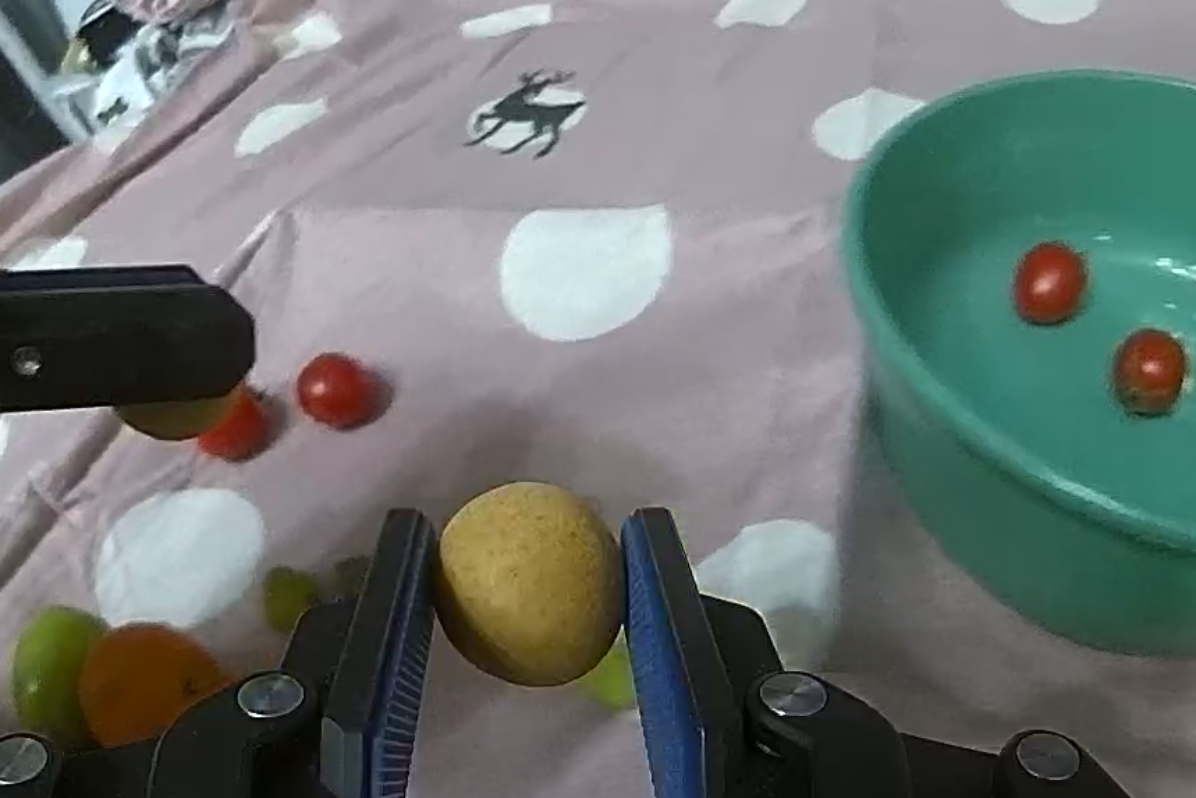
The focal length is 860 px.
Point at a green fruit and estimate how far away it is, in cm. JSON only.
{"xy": [48, 658], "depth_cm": 21.5}
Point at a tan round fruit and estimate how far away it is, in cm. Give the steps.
Position in the image: (528, 593)
Edges: (529, 483), (529, 684)
Apparent size = 684 − 483 = 201 px
Actual size ≈ 2.7 cm
Depth = focal length × actual size / apparent size = 860 × 2.7 / 201 = 11.6 cm
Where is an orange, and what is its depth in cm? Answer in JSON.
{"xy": [141, 676], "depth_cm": 20.5}
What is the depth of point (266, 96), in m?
0.618
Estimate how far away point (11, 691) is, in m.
0.229
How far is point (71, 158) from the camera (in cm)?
59.0
